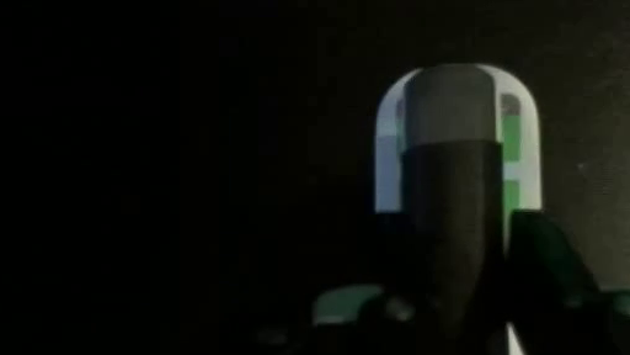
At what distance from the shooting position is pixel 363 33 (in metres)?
0.29

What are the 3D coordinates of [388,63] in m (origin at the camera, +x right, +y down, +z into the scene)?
(0.024, -0.037, 0.290)

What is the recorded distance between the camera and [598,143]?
0.28 metres

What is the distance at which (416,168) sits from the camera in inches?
6.66

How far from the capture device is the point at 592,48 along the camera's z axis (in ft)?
0.94

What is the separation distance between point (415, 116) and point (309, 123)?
116 mm

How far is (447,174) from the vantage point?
0.546ft

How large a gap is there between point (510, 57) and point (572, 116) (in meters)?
0.03

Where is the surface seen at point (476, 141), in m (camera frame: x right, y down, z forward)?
(0.030, -0.007, 0.168)

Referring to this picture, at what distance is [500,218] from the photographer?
0.550 ft

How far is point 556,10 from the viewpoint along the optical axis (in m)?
0.29

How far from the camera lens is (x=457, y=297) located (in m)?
0.16

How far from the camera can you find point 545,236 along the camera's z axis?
0.516 ft

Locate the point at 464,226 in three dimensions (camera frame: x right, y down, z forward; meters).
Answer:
(0.027, 0.009, 0.164)
